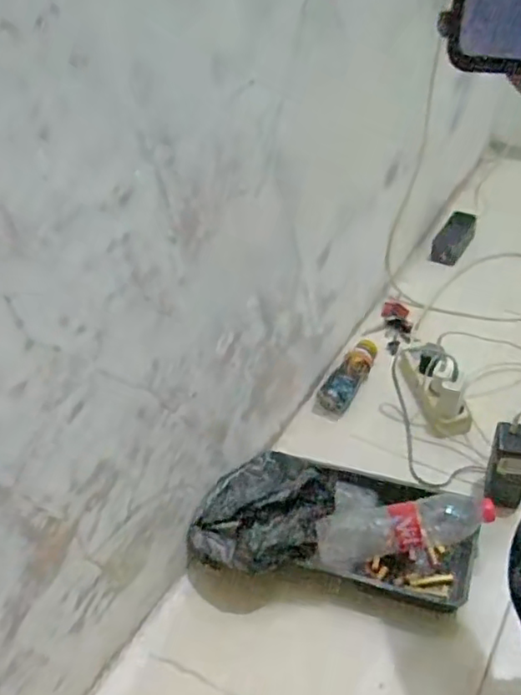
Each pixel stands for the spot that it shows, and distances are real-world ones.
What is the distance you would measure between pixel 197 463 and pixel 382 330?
1.596 ft

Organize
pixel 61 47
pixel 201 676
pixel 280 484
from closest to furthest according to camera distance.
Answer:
pixel 61 47 → pixel 201 676 → pixel 280 484

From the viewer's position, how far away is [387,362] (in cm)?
105.5

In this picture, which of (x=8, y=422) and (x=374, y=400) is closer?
(x=8, y=422)

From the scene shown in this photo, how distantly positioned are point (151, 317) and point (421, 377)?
1.777 feet

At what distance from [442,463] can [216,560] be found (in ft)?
1.226

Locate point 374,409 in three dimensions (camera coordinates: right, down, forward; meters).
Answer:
(0.193, 0.105, 0.996)

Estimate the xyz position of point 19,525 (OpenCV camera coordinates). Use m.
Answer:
(-0.207, 0.159, 0.567)

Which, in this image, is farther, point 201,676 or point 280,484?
point 280,484

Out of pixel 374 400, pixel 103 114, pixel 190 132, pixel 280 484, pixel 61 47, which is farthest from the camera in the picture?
pixel 374 400

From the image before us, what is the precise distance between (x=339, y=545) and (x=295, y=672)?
0.160 meters

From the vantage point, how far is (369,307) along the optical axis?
118.5 centimetres

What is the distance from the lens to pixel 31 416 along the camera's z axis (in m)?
0.540

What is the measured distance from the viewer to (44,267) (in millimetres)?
508

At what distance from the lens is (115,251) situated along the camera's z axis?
1.865 ft

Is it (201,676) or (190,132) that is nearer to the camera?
(190,132)

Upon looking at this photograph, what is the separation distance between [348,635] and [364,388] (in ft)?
1.352

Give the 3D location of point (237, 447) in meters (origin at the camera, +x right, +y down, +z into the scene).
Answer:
(-0.028, 0.141, 0.854)

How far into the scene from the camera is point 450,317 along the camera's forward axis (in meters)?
1.147

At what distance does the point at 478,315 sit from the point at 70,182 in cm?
86.3

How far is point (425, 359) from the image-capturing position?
3.235 ft

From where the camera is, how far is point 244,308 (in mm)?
785

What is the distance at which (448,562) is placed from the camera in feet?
2.471
